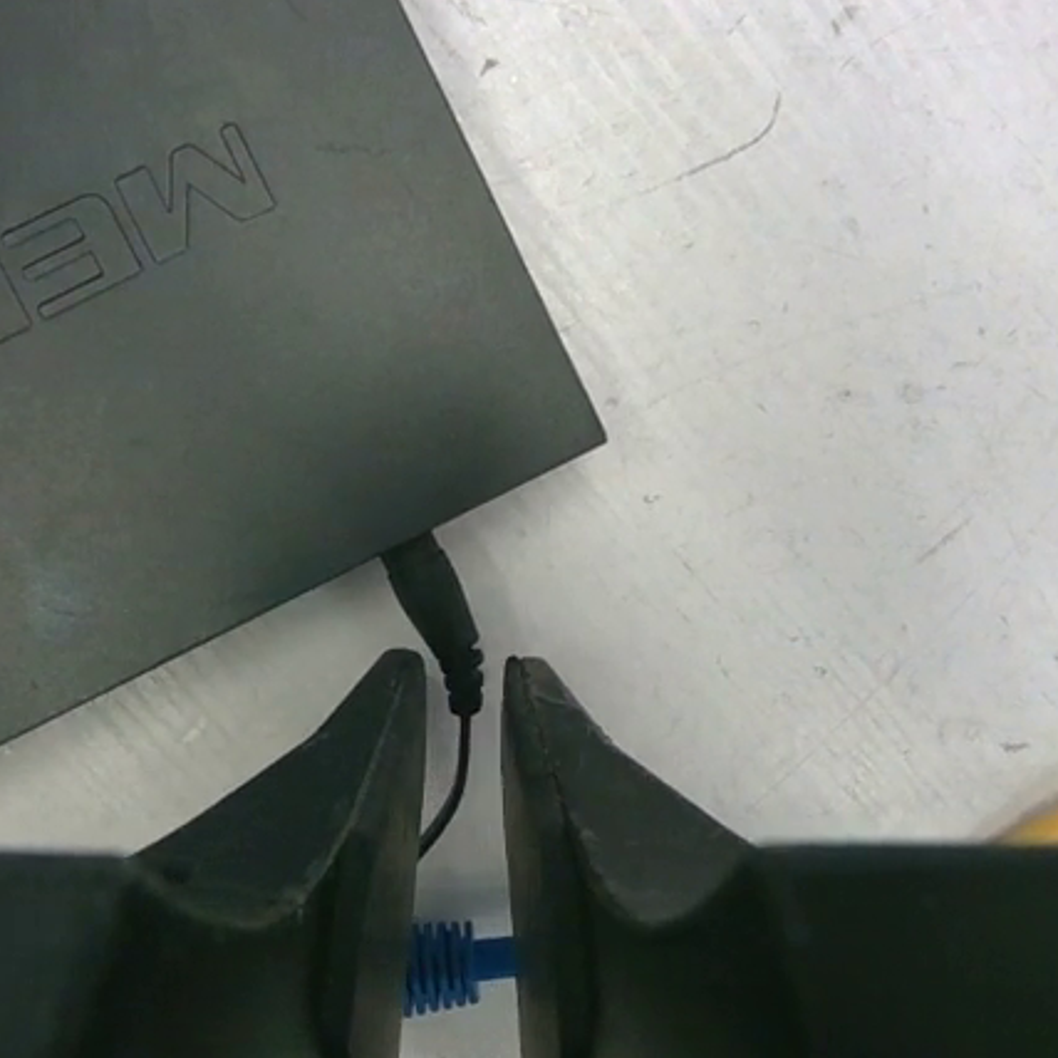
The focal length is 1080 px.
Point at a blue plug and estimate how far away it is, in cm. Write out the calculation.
Position in the image: (457, 962)
Opposite edges: (459, 922), (459, 1004)
Size in pixels = 1004 − 922 = 82 px
True size ≈ 1.2 cm
Depth = focal length × true size ÷ size in pixels = 1080 × 1.2 ÷ 82 = 15.8 cm
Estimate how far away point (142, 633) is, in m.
0.134
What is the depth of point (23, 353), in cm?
12.9
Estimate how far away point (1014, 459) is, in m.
0.167
